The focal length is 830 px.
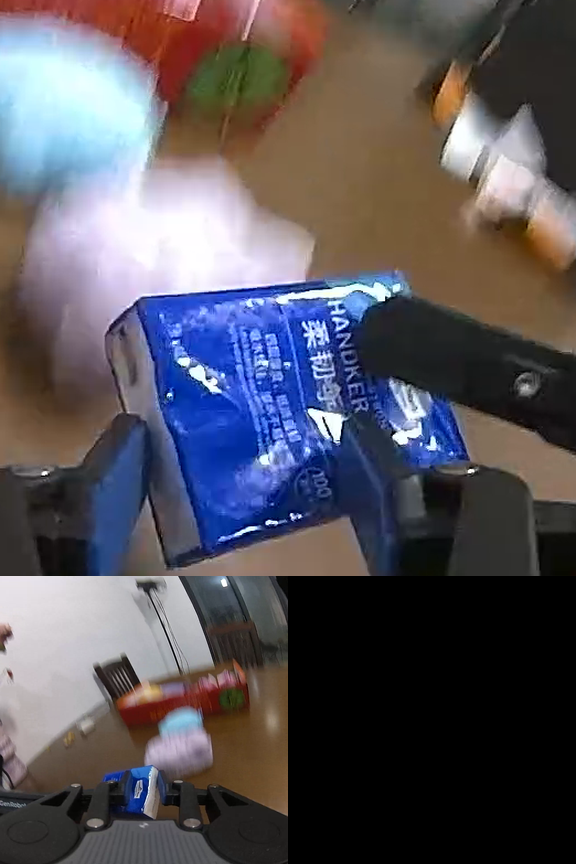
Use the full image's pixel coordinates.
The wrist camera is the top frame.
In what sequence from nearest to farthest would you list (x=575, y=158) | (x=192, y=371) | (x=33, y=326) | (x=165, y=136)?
(x=192, y=371)
(x=33, y=326)
(x=165, y=136)
(x=575, y=158)

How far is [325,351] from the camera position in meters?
0.19

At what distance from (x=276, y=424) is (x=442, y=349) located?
1.77 inches

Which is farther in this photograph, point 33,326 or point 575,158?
point 575,158

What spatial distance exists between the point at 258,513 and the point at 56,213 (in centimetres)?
12.5

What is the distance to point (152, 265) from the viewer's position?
23.6 centimetres

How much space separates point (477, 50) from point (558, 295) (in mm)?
2505

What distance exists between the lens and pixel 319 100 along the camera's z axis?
0.58 meters

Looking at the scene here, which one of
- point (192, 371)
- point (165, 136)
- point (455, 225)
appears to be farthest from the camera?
point (455, 225)

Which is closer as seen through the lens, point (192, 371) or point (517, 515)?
point (517, 515)

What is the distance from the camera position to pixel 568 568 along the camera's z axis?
9.9 centimetres

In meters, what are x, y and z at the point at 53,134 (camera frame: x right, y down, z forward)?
(-0.086, -0.056, 0.291)

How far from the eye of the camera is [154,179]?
1.191 ft

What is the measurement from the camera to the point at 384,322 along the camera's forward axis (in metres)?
0.19

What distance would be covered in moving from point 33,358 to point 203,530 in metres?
0.10

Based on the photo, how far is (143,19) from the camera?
0.36 meters

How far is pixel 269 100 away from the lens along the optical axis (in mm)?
435

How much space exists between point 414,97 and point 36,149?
53.1cm

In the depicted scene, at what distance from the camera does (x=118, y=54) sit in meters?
0.37

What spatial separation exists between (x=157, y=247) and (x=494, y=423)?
0.708 ft

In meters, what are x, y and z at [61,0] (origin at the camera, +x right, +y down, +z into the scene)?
(-0.099, -0.126, 0.338)

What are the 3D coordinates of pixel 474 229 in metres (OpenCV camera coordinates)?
(0.133, -0.041, 0.579)

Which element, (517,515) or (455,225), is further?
(455,225)
